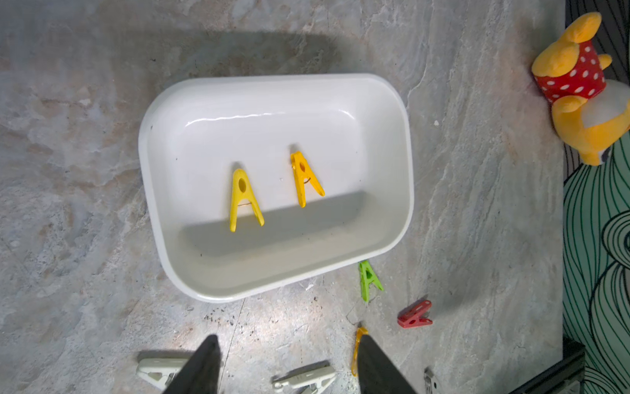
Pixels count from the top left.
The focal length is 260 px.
What's the depth of the white storage box at [280, 90] in this frame?
Answer: Looks like 229 millimeters.
How far away does the surface at [569, 120] sit from the point where this was shot?
Answer: Looks like 452 millimeters.
How far away from the viewer does the surface at [530, 196] sit?
Answer: Approximately 490 millimeters.
Depth of the surface at [361, 317] from the viewer?
Answer: It's 347 millimeters away.
Give the depth of the surface at [255, 265] relative to the camera.
Answer: Roughly 259 millimeters.
